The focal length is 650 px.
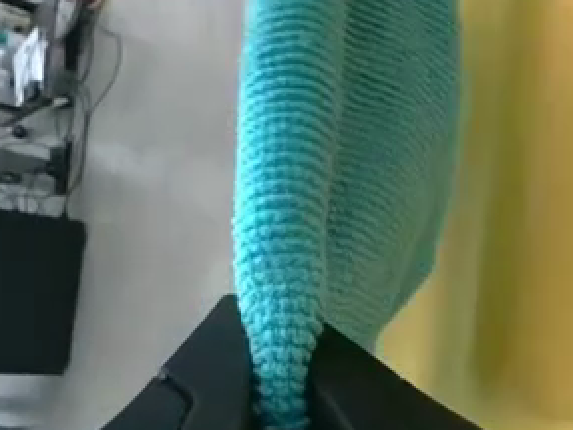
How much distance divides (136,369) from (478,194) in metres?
1.88

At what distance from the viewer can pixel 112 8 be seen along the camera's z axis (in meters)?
2.49

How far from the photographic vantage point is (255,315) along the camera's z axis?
85mm

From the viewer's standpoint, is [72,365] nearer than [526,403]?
No

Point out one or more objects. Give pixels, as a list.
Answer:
- teal towel [341,106]

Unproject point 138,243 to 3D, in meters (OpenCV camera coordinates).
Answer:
(-0.493, 0.095, 2.085)

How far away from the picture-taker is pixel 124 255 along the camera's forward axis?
2131mm

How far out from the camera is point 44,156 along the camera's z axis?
2.58 metres

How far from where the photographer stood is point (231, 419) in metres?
0.06

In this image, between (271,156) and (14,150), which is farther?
(14,150)

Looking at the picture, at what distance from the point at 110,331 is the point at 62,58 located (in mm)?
1229

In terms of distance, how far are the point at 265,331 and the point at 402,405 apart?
2.3 centimetres

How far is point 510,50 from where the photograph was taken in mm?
247

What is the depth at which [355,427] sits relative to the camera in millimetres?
64

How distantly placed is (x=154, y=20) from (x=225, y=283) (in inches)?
41.44

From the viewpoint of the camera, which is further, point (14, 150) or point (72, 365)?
point (14, 150)

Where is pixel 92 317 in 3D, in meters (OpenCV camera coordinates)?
(-0.690, 0.363, 2.216)

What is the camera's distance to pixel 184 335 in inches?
72.66
